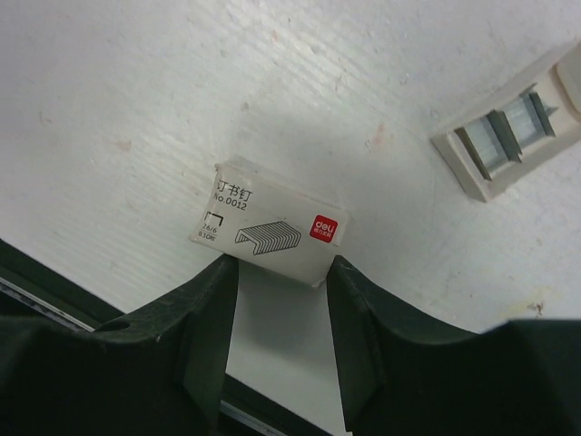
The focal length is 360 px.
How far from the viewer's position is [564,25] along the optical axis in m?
0.12

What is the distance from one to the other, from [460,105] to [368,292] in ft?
0.27

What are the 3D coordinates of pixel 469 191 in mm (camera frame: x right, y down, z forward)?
(71, -10, 139)

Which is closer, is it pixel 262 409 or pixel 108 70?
pixel 108 70

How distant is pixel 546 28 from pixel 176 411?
0.540 feet

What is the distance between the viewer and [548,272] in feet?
0.48

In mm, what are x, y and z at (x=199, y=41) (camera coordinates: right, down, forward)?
(-33, -65, 132)

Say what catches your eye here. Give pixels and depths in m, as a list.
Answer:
- white staple box (270,232): 0.131 m

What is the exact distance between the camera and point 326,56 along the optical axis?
131 mm

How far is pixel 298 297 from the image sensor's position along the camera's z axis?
0.16 m

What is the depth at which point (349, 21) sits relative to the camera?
0.420ft

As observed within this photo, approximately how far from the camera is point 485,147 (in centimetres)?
13.5

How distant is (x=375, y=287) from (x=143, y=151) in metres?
0.10

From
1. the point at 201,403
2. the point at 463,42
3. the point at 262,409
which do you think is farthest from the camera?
the point at 262,409

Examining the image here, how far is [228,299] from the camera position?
0.12m

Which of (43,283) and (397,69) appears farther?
(43,283)

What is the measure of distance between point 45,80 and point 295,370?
161mm

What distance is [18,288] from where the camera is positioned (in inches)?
6.34
